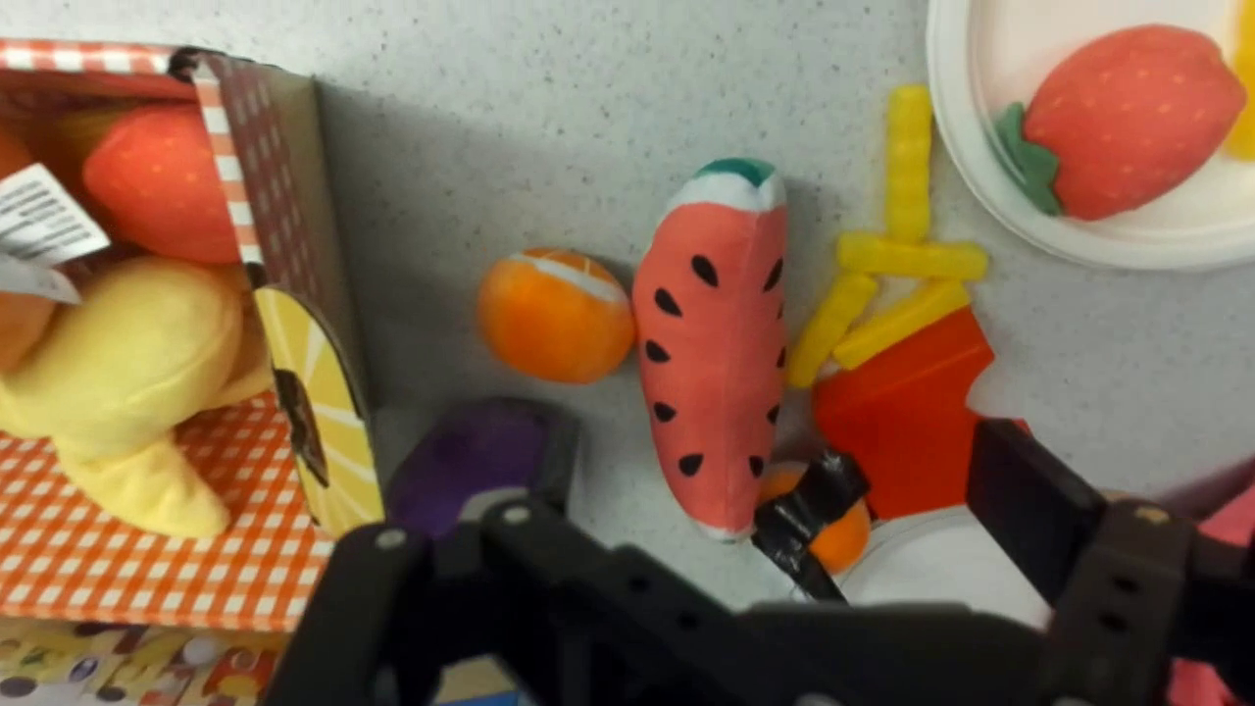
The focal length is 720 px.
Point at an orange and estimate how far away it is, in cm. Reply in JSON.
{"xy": [558, 316], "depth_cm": 23.8}
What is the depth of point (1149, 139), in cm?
18.8
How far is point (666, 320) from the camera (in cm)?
23.8
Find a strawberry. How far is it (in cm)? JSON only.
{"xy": [1137, 118], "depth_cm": 18.7}
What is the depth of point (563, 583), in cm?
9.3
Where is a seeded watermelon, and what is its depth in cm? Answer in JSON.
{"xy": [715, 344], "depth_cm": 23.5}
